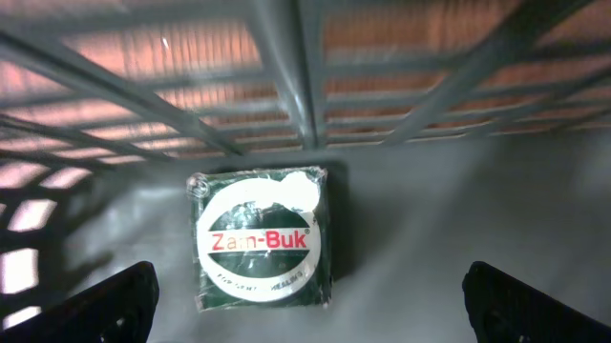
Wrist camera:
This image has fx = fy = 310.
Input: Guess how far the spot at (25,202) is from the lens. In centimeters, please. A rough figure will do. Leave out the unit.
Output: 14
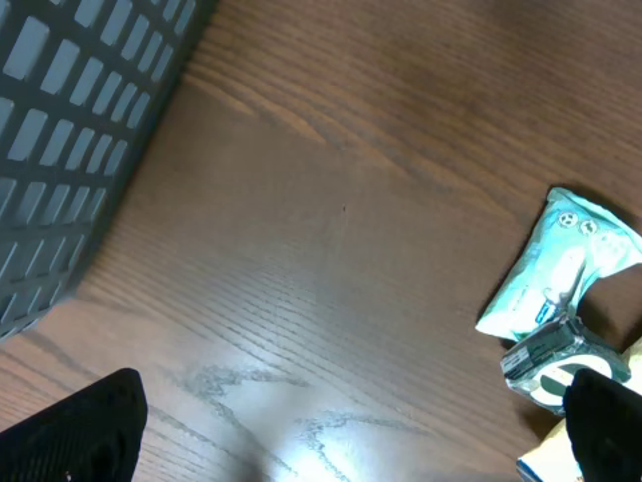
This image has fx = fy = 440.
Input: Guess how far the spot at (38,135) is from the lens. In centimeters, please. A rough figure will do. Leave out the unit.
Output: 21
